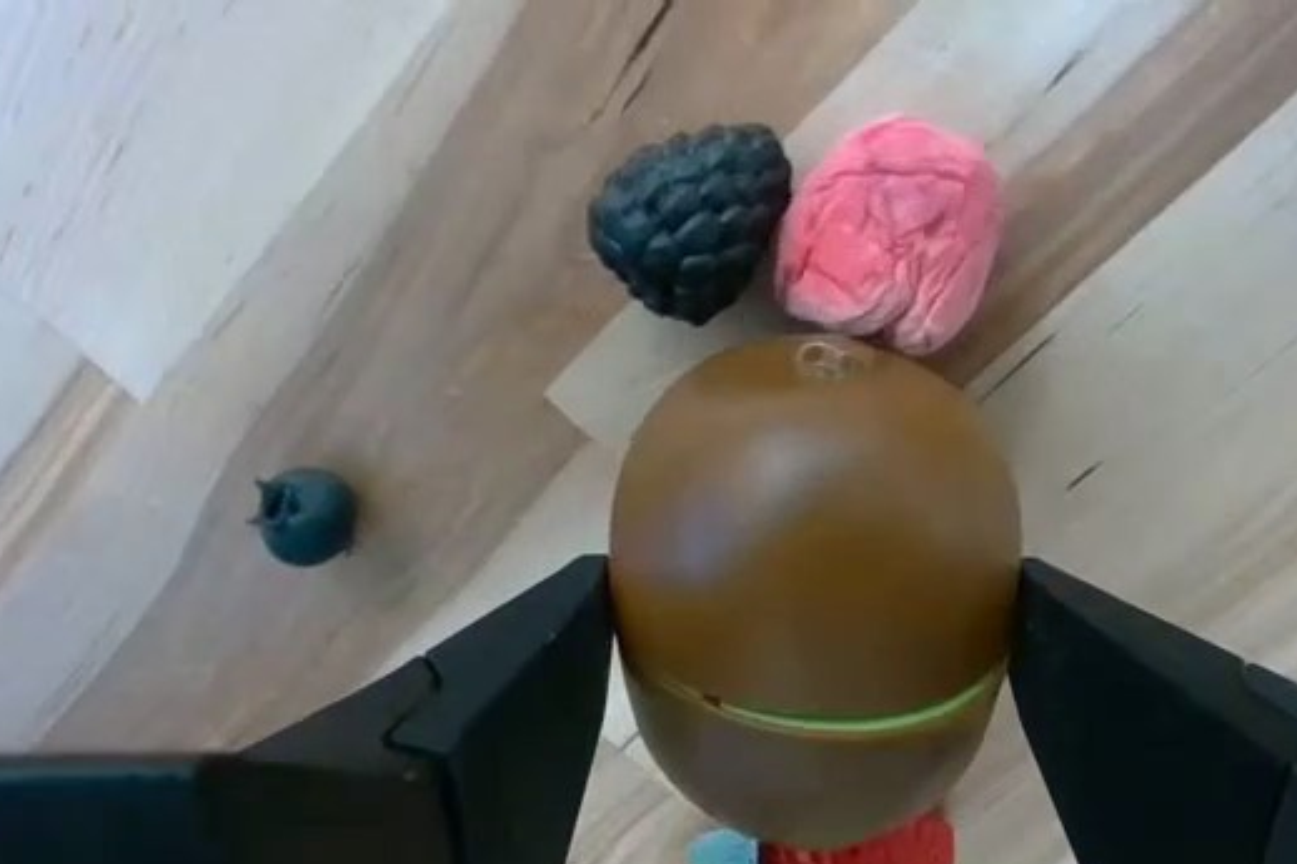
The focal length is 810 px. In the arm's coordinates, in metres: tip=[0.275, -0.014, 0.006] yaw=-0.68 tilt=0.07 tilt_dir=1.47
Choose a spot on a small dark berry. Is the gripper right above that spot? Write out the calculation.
Small dark berry: pixel (306, 514)
Going straight down, the gripper lands at: (824, 599)
Offset right in the image ≈ -0.079 m
Offset up in the image ≈ 0.007 m
Image right, in the arm's axes = (cos(yaw), sin(yaw)) = (cos(-0.68), sin(-0.68)) = (0.778, -0.629)
Image up, in the arm's axes = (-sin(yaw), cos(yaw)) = (0.629, 0.778)
Move = offset right × image right + offset up × image up = -0.079 × (0.778, -0.629) + 0.007 × (0.629, 0.778) = (-0.057, 0.055) m
Goal = tip + move = (0.275, -0.014) + (-0.057, 0.055) = (0.218, 0.041) m
Distance to move = √((-0.057)² + 0.055²) = 0.079 m
Lined up (within 0.02 m)? 0.079 ≥ 0.02, so no
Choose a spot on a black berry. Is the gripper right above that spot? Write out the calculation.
Black berry: pixel (687, 216)
Going straight down, the gripper lands at: (824, 599)
Offset right in the image ≈ -0.018 m
Offset up in the image ≈ 0.050 m
Image right, in the arm's axes = (cos(yaw), sin(yaw)) = (cos(-0.68), sin(-0.68)) = (0.778, -0.629)
Image up, in the arm's axes = (-sin(yaw), cos(yaw)) = (0.629, 0.778)
Move = offset right × image right + offset up × image up = -0.018 × (0.778, -0.629) + 0.050 × (0.629, 0.778) = (0.017, 0.050) m
Goal = tip + move = (0.275, -0.014) + (0.017, 0.050) = (0.292, 0.036) m
Distance to move = √(0.017² + 0.050²) = 0.053 m
Lined up (within 0.02 m)? 0.053 ≥ 0.02, so no
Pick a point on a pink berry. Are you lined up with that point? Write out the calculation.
Pink berry: pixel (892, 226)
Going straight down, the gripper lands at: (824, 599)
Offset right in the image ≈ 0.007 m
Offset up in the image ≈ 0.048 m
Image right, in the arm's axes = (cos(yaw), sin(yaw)) = (cos(-0.68), sin(-0.68)) = (0.778, -0.629)
Image up, in the arm's axes = (-sin(yaw), cos(yaw)) = (0.629, 0.778)
Move = offset right × image right + offset up × image up = 0.007 × (0.778, -0.629) + 0.048 × (0.629, 0.778) = (0.036, 0.033) m
Goal = tip + move = (0.275, -0.014) + (0.036, 0.033) = (0.311, 0.019) m
Distance to move = √(0.036² + 0.033²) = 0.049 m
Lined up (within 0.02 m)? 0.049 ≥ 0.02, so no
